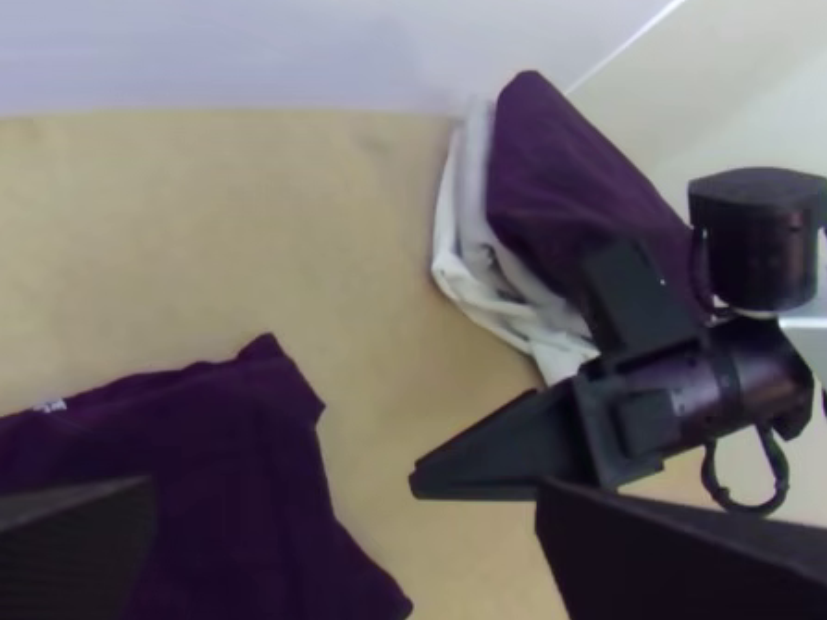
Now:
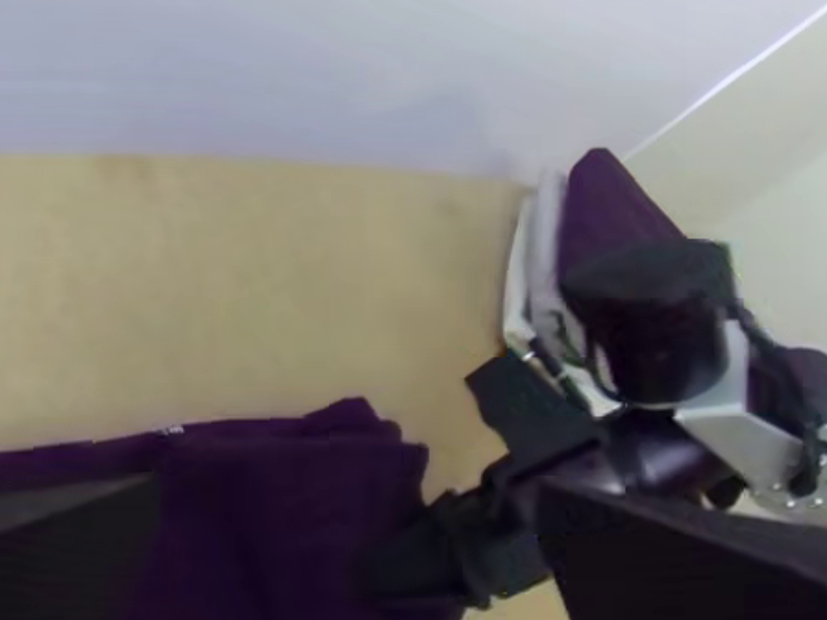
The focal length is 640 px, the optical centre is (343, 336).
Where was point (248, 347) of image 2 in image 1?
[145, 305]
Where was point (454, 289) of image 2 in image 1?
[378, 229]
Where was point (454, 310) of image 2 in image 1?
[378, 248]
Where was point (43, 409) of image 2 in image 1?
out of view
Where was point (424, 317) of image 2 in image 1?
[344, 260]
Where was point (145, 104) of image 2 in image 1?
[46, 65]
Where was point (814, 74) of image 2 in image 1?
out of view
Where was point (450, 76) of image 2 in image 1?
[371, 9]
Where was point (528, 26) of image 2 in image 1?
out of view
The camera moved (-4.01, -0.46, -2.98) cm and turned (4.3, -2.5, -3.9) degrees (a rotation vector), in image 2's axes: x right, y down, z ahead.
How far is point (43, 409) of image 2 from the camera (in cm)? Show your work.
Match in image 1: out of view, so can't triangulate
Depth ≈ 30.5 cm
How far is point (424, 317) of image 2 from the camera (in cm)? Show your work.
Match in image 1: (344, 260)
Lens distortion: small
With the camera's turn undone = (344, 260) rotated by (-4.3, 2.5, 3.9) degrees = (375, 309)
Disparity in x = 375 - 424 = -49 px
Pixels from centre = 375 - 343 = 32 px
Depth = (focal length × move right - pixels from centre × move ahead) / disparity = (640 × (-4.01) - 32 × (-2.98)) / (-49) = (-2566.4 - (-95.36)) / (-49) = -2471.04 / (-49) = 50.4 cm
